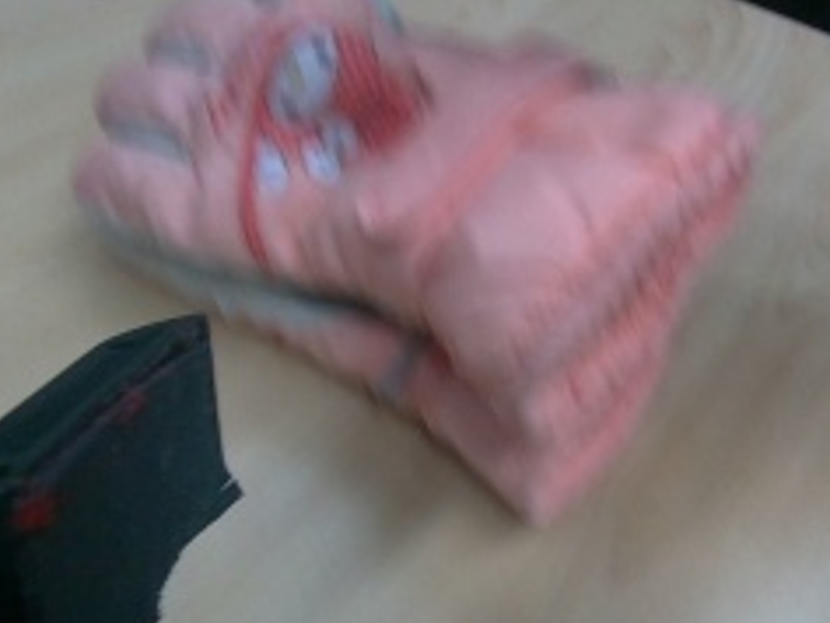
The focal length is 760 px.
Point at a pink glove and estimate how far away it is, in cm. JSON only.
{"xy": [436, 204], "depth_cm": 18.1}
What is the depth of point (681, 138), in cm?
18.1
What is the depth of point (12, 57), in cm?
34.0
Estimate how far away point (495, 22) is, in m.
0.410
